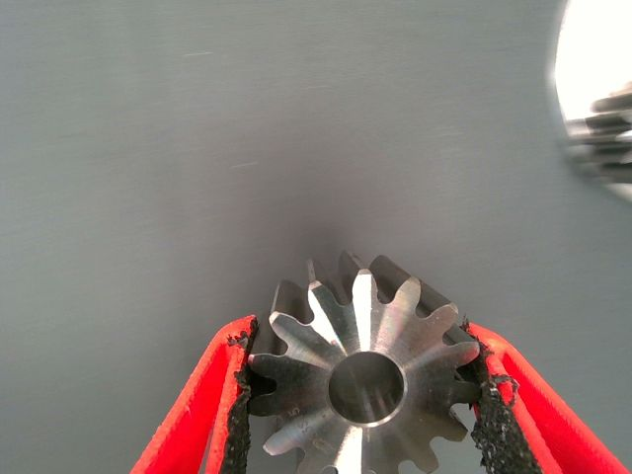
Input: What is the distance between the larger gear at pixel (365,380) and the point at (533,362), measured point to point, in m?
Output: roughly 0.159 meters
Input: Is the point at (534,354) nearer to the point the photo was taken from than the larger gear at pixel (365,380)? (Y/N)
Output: N
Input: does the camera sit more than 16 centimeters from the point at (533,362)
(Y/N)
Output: Y
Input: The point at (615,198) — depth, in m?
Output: The depth is 0.185 meters.
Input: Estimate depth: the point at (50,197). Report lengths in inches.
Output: Roughly 6.1 inches from the viewpoint.
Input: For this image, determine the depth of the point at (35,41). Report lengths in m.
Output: Looks like 0.145 meters.
